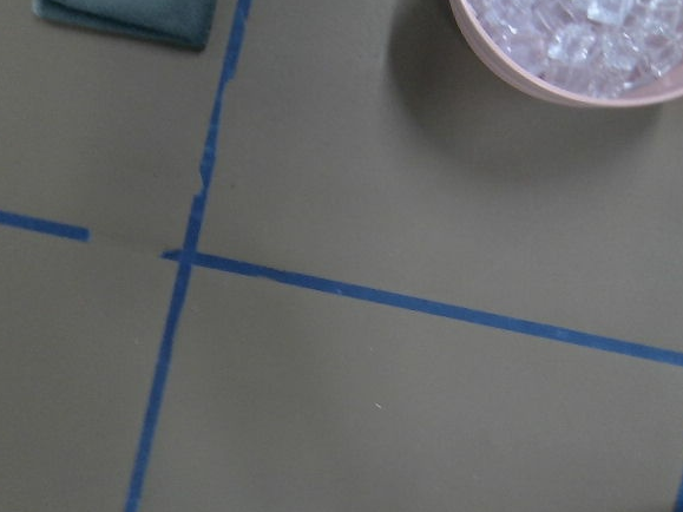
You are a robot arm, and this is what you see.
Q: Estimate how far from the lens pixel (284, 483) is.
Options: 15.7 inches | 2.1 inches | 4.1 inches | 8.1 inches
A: 15.7 inches
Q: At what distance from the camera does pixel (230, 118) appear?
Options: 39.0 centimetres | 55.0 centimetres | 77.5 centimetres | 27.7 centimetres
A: 39.0 centimetres
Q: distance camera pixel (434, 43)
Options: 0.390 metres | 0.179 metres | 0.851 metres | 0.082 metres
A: 0.390 metres
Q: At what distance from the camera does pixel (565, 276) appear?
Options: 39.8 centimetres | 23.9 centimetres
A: 39.8 centimetres
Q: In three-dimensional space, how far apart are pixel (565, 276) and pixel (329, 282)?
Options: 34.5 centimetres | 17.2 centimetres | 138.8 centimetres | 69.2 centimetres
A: 17.2 centimetres
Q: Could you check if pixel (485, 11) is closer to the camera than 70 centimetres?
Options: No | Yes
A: Yes
